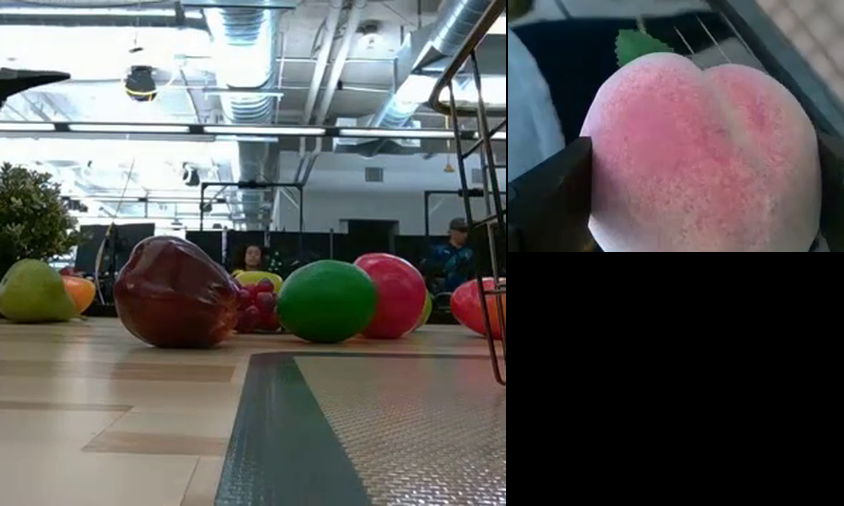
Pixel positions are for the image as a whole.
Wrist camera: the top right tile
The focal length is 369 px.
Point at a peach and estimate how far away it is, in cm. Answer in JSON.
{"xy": [707, 173], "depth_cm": 8.9}
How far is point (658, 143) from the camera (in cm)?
9.3
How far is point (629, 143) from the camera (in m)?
0.09
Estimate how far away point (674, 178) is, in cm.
9.0
